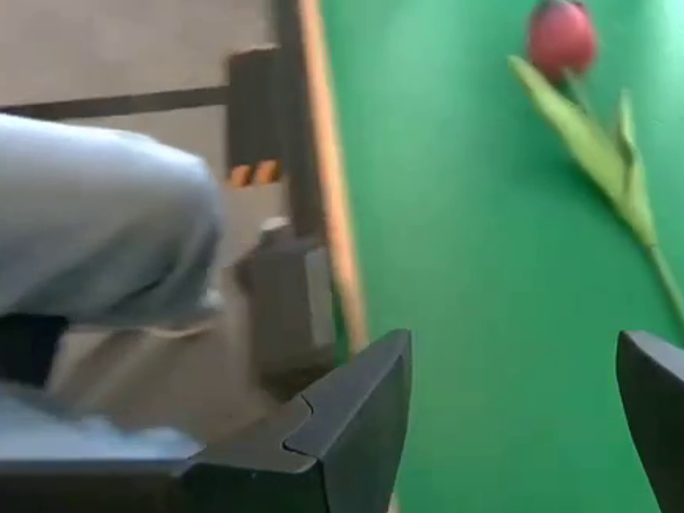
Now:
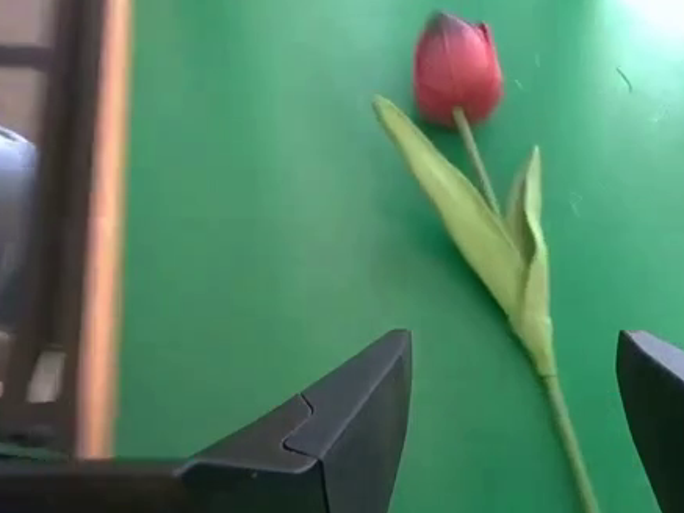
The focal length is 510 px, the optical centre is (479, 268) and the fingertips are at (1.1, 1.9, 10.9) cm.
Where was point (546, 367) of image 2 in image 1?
[649, 239]
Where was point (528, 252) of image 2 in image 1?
[628, 160]
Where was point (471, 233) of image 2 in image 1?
[584, 149]
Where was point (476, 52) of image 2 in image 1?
[575, 21]
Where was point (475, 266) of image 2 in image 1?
[589, 173]
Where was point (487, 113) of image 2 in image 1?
[586, 65]
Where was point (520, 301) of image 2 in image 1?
[625, 196]
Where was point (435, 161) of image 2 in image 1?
[554, 98]
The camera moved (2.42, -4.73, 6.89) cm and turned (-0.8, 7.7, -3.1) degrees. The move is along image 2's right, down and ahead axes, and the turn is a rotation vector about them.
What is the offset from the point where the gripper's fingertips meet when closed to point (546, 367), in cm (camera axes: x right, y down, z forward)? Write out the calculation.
In image 1: (649, 239)
Lens distortion: small
Corrected for the turn = (649, 239) rotated by (0.8, -7.7, 3.1) degrees = (577, 240)
Disparity in y = 240 - 367 = -127 px
Pixels from centre = 240 - 268 = -28 px
Depth = (focal length · move down - pixels from centre · move ahead) / disparity = (510 · (-4.73) - (-28) · 6.89) / (-127) = (-2412.3 - (-192.92)) / (-127) = -2219.38 / (-127) = 17.5 cm
Right of the camera = (x - centre x) · depth / focal length = (546 - 479) · 17.5 / 510 = 2.3 cm
Down from the camera = (y - centre y) · depth / focal length = (367 - 268) · 17.5 / 510 = 3.4 cm
From the fingertips = (right, down, depth) - fingertips = (2.3, 3.4, 17.5) - (1.1, 1.9, 10.9) = (1.2, 1.5, 6.6) cm
Would the fingertips close on that exact spot? no
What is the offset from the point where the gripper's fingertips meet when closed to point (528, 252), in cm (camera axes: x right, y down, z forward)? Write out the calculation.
In image 1: (628, 160)
Lens distortion: small
Corrected for the turn = (628, 160) rotated by (0.8, -7.7, 3.1) degrees = (562, 162)
Disparity in y = 162 - 252 = -90 px
Pixels from centre = 162 - 268 = -106 px
Depth = (focal length · move down - pixels from centre · move ahead) / disparity = (510 · (-4.73) - (-106) · 6.89) / (-90) = (-2412.3 - (-730.34)) / (-90) = -1681.96 / (-90) = 18.7 cm
Right of the camera = (x - centre x) · depth / focal length = (528 - 479) · 18.7 / 510 = 1.8 cm
Down from the camera = (y - centre y) · depth / focal length = (252 - 268) · 18.7 / 510 = -0.6 cm
From the fingertips = (right, down, depth) - fingertips = (1.8, -0.6, 18.7) - (1.1, 1.9, 10.9) = (0.7, -2.5, 7.8) cm
Would the fingertips close on that exact spot? no
